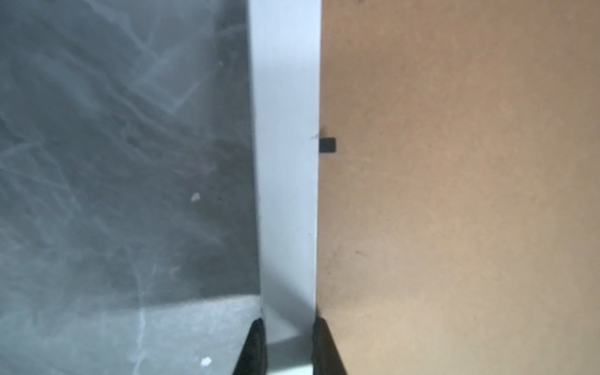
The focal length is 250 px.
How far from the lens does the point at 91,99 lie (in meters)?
0.08

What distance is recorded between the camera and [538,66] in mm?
91

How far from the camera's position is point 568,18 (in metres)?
0.09

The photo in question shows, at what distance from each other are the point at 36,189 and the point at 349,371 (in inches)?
5.77

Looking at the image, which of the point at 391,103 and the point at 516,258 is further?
the point at 516,258

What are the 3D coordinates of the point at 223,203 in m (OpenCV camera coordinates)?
(-0.030, 0.006, 0.098)

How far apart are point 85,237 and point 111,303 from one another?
0.03 metres

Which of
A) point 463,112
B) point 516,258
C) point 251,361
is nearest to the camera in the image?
point 251,361

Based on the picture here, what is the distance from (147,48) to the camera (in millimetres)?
80

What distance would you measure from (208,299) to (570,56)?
0.533 feet

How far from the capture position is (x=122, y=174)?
0.289 feet

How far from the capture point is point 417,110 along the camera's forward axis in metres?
0.09

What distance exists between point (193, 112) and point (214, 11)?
0.03 m

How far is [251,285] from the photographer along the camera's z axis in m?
0.11

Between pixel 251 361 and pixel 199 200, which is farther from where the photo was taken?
pixel 199 200

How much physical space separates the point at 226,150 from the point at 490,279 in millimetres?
125

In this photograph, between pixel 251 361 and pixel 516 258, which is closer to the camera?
pixel 251 361

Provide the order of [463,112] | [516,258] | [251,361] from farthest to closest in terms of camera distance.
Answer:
[516,258] > [463,112] > [251,361]

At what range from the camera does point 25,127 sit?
0.08 meters

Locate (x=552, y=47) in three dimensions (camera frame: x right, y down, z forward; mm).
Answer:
(87, -45, 90)

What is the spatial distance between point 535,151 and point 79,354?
199 mm

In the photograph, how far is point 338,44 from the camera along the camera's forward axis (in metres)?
0.08

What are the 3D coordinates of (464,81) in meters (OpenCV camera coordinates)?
(0.056, -0.034, 0.088)
